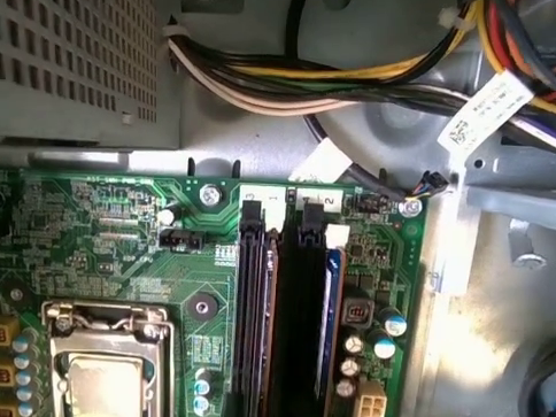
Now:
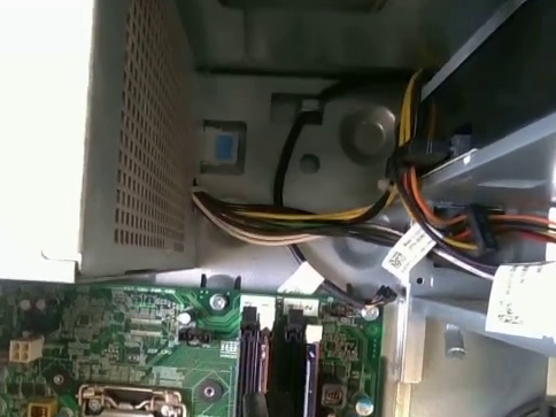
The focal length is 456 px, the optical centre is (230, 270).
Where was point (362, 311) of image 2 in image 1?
[400, 206]
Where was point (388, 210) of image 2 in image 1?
[444, 64]
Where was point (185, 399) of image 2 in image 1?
[172, 316]
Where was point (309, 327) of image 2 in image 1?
[331, 228]
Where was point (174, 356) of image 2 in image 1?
[156, 265]
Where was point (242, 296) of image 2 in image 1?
[242, 187]
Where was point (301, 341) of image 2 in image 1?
[320, 246]
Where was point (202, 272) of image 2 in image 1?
[189, 156]
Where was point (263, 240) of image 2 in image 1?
[271, 108]
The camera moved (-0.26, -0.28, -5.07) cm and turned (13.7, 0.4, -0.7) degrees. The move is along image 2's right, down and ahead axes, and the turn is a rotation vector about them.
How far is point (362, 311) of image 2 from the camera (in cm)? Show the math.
In image 1: (400, 206)
Lens distortion: small
Corrected for the turn = (400, 206) rotated by (-13.7, -0.4, 0.7) degrees = (396, 318)
Disparity in x = 396 - 362 = 34 px
Pixels from centre = 396 - 230 = 166 px
Depth = (focal length * move right - pixels from centre * move ahead) / disparity = (456 * (-0.26) - 166 * (-5.07)) / 34 = (-118.56 - (-841.62)) / 34 = 723.06 / 34 = 21.3 cm
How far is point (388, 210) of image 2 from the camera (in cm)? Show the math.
In image 1: (444, 64)
Lens distortion: small
Corrected for the turn = (444, 64) rotated by (-13.7, -0.4, 0.7) degrees = (427, 187)
Disparity in x = 427 - 388 = 39 px
Pixels from centre = 427 - 230 = 197 px
Depth = (focal length * move right - pixels from centre * move ahead) / disparity = (456 * (-0.26) - 197 * (-5.07)) / 39 = (-118.56 - (-998.79)) / 39 = 880.23 / 39 = 22.6 cm
